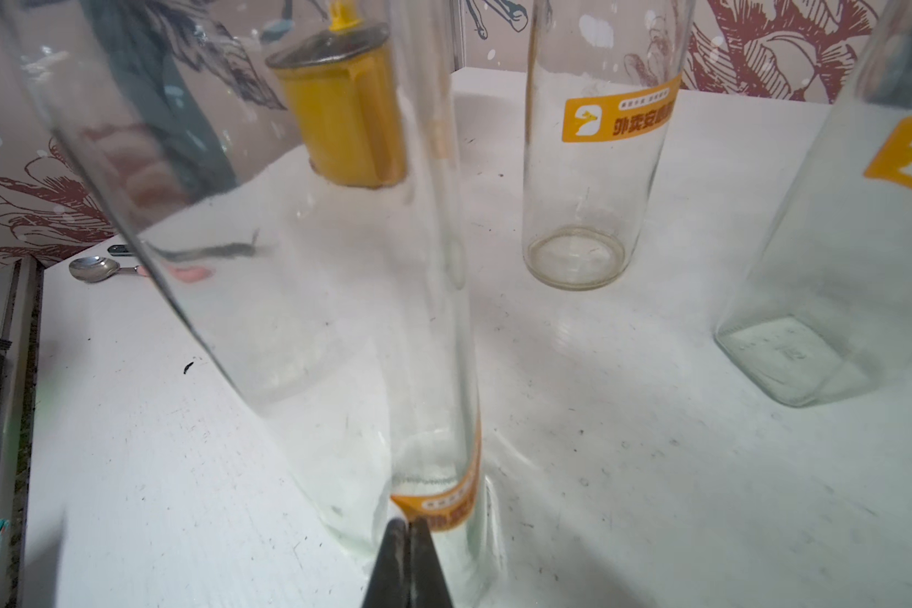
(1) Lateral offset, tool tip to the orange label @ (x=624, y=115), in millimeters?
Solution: right 103 millimeters
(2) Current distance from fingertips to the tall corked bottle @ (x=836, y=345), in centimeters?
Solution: 24.5 centimeters
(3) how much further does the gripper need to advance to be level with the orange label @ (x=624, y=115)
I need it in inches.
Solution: 5.5 inches
